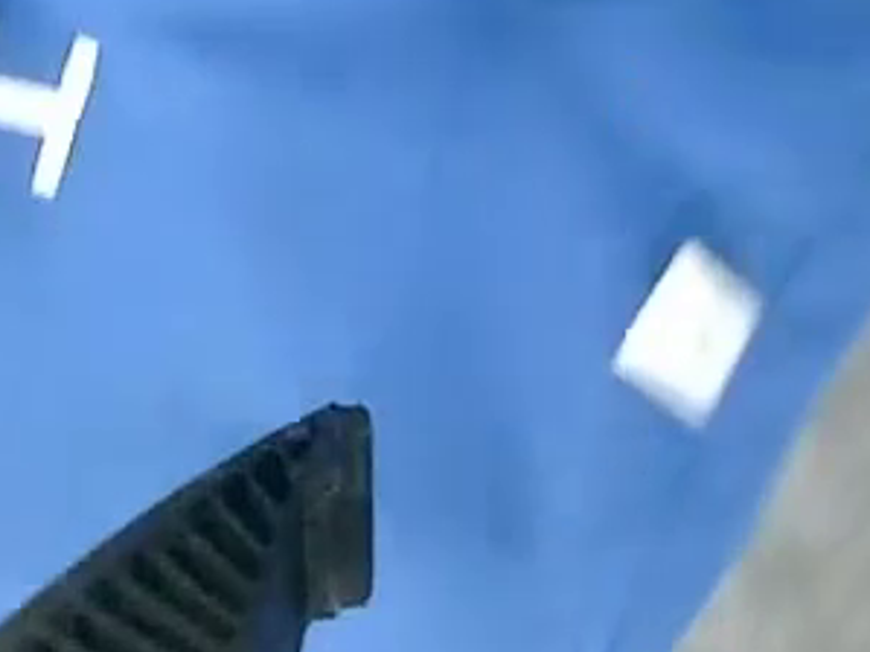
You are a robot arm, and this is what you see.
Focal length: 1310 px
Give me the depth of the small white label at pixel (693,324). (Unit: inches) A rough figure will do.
The depth is 7 inches.
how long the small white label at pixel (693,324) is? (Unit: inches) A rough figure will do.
close to 1 inch
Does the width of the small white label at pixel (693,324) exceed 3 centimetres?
no
